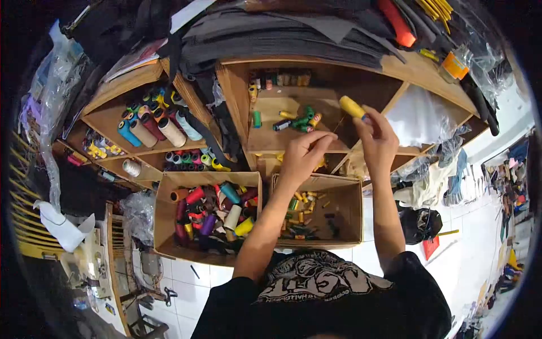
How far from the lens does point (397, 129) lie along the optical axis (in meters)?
0.376

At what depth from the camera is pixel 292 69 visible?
1.680ft

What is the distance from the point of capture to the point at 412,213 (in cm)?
124.3

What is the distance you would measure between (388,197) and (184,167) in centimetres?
73.8

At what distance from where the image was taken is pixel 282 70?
0.519m

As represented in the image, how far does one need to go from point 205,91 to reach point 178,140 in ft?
0.671

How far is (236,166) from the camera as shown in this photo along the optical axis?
1.823ft

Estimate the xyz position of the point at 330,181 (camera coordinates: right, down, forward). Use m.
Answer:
(0.227, 0.029, 0.686)

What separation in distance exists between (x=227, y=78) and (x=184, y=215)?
27.79 inches

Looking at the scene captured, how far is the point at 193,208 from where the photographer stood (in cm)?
77.0

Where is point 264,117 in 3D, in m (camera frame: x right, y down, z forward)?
(-0.032, -0.181, 0.537)

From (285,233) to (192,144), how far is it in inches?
24.49

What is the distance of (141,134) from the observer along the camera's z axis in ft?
1.432

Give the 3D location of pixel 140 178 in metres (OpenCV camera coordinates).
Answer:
(-0.868, 0.026, 0.871)

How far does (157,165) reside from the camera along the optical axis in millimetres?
689

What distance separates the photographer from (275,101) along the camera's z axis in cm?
56.7
